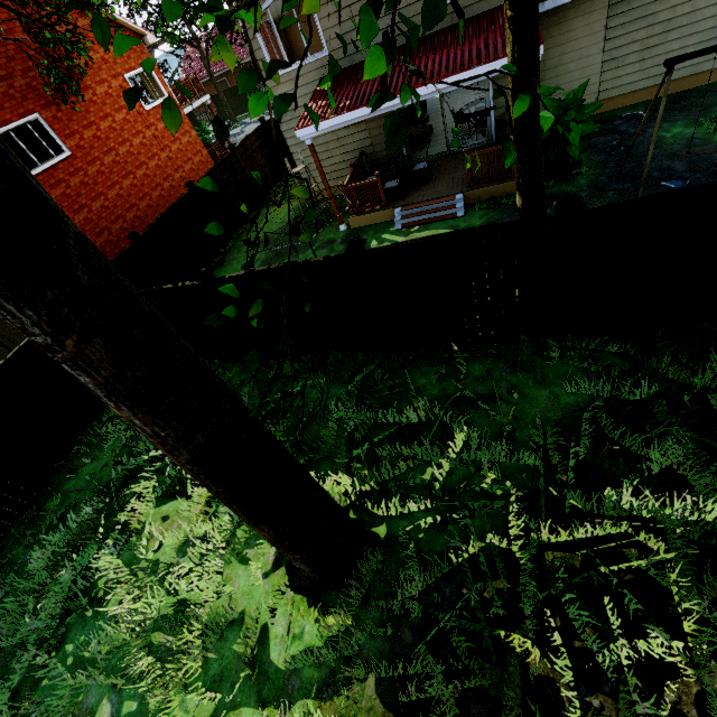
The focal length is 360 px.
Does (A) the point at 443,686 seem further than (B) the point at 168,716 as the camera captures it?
No

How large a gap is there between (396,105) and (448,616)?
33.9 ft

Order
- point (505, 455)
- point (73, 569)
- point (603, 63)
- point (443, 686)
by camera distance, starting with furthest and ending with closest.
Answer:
1. point (603, 63)
2. point (73, 569)
3. point (505, 455)
4. point (443, 686)

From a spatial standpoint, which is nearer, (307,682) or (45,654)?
(307,682)

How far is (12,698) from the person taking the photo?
17.4 ft

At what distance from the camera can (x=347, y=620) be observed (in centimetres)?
452

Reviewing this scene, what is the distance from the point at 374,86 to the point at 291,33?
6.63m

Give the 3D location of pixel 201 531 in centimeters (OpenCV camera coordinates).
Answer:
(-268, 295, 610)

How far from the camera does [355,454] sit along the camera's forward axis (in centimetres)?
614

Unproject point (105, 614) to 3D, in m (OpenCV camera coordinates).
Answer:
(-4.01, 4.06, 5.69)

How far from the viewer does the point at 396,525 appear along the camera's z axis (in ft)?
16.9

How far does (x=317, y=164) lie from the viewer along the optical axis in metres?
10.5

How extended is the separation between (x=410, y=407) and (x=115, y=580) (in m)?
5.58

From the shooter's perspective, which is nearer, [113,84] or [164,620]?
[164,620]

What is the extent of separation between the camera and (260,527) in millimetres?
3730

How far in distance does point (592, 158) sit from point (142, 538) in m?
13.7

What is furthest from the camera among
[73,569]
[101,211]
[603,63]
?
[101,211]

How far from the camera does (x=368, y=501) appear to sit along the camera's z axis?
5367 mm

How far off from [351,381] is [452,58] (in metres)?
8.10

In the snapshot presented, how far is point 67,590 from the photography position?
6.20 metres

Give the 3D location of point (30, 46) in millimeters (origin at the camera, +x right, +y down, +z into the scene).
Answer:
(-11669, -11110, 12766)

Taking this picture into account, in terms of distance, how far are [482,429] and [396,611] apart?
110 inches

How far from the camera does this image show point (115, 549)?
6.45 m
